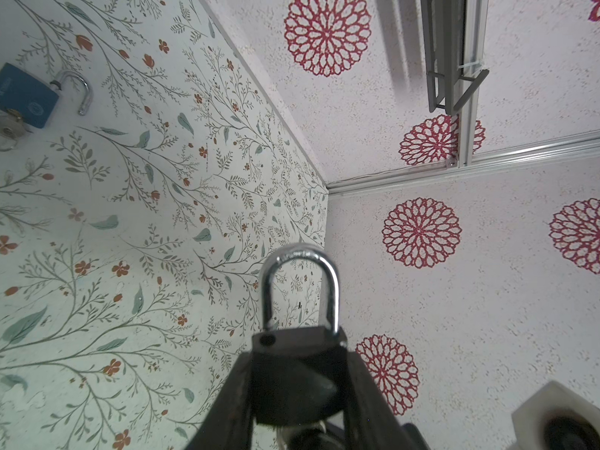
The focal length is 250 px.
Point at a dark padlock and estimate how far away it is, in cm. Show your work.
Pixel: (299, 358)
Endpoints: (257, 333), (345, 336)
Span in the image = √((345 - 257)² + (336 - 333)²) = 88 px
True span ≈ 3.0 cm
Distance from the camera = focal length · true span / span in the image = 250 · 3.0 / 88 = 8.5 cm
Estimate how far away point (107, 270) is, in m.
0.27
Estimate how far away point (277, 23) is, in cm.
50.2
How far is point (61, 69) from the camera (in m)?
0.26
